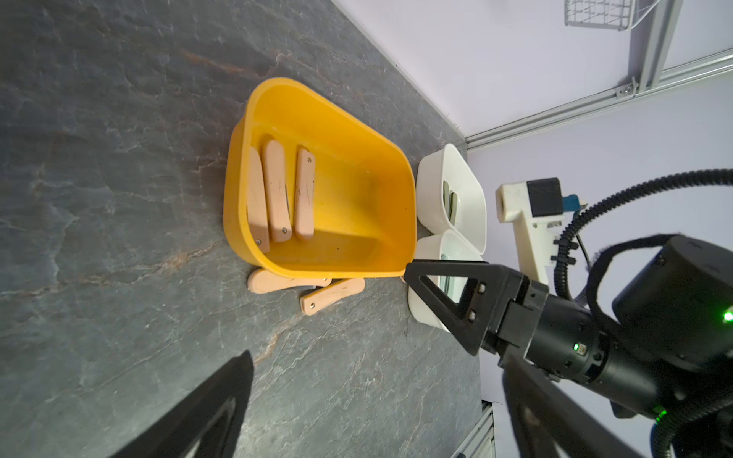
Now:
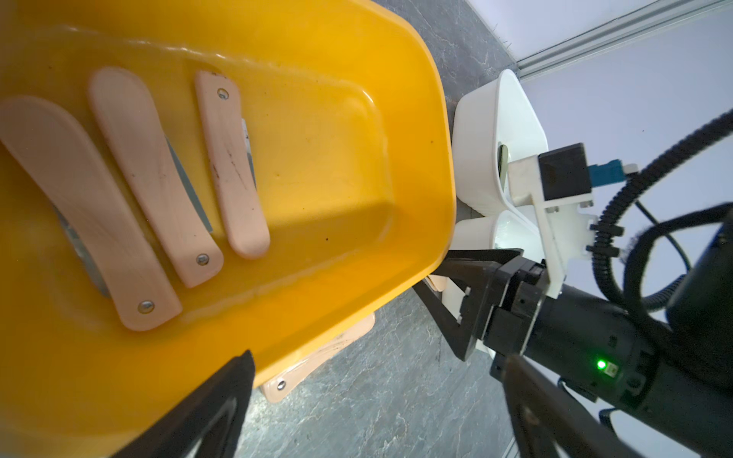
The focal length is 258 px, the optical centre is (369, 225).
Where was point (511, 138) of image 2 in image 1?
[458, 188]
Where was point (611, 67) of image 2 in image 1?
[526, 147]
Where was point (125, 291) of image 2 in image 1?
[257, 233]
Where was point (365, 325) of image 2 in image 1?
[359, 287]
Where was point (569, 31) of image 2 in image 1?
[498, 121]
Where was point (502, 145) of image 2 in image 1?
[452, 193]
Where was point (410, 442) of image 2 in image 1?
[384, 388]
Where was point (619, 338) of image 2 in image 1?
moved
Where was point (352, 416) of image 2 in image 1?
[348, 349]
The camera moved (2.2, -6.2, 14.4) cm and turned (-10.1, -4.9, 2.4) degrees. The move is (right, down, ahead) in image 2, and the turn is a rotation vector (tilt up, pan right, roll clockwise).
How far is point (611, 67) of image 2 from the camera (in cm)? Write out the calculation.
Match in image 1: (526, 147)
Lens distortion: small, but non-square pixels can throw off triangulation
Estimated depth ≈ 51.3 cm
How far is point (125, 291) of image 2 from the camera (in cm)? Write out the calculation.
Match in image 1: (257, 233)
Lens distortion: small
With the camera's turn undone = (257, 233) rotated by (10.1, 4.9, -2.4) degrees = (281, 192)
Disparity in x = 281 − 125 = 156 px
Pixels from centre = 281 − 369 = -88 px
Depth = (focal length × move right − pixels from centre × move ahead) ÷ disparity = (258 × 2.2 − (-88) × 14.4) ÷ 156 = (567.6 − (-1267.2)) ÷ 156 = 1834.8 ÷ 156 = 11.8 cm
